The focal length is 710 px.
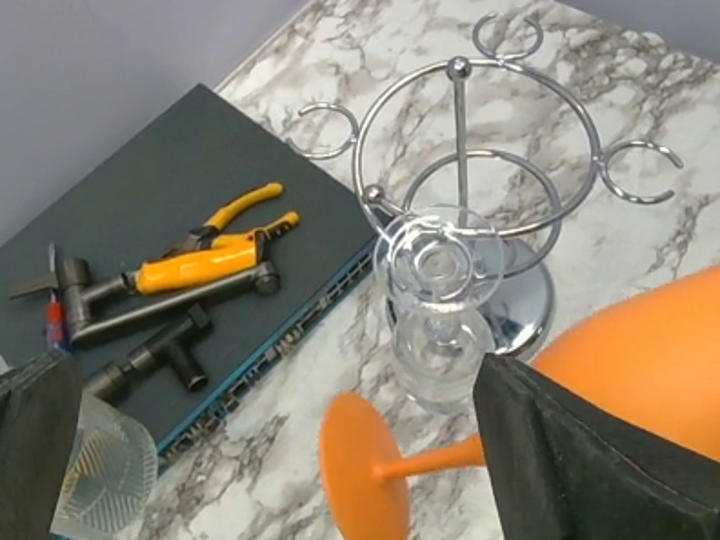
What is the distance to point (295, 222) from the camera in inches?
26.12

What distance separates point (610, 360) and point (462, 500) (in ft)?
1.206

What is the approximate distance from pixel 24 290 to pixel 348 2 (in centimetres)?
51.0

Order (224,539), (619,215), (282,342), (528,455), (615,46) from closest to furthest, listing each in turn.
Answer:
(528,455), (224,539), (282,342), (619,215), (615,46)

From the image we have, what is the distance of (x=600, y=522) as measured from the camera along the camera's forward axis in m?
0.092

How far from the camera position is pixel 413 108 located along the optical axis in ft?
2.554

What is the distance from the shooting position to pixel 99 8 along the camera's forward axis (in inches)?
26.19

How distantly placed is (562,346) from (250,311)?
40.5 cm

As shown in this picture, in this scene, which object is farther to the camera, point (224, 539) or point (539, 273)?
point (539, 273)

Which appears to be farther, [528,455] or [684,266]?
[684,266]

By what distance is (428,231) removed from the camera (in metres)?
0.394

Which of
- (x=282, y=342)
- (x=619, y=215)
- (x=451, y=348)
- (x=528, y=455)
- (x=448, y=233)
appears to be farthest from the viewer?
(x=619, y=215)

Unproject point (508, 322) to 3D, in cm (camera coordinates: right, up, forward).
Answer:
(13.0, -4.7, 64.2)

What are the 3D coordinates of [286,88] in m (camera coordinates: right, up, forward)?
(-0.085, 0.208, 0.818)

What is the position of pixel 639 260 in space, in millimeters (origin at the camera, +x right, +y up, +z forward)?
(250, 8, 659)

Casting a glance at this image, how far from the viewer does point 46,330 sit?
2.079ft

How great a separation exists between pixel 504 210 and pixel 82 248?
0.413m

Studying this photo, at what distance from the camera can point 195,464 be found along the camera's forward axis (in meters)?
0.610

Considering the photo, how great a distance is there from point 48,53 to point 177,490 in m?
0.418

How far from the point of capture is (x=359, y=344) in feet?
2.131

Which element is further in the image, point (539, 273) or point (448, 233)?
point (539, 273)

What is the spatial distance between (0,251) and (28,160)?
96 mm

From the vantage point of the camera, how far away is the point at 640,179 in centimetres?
70.2
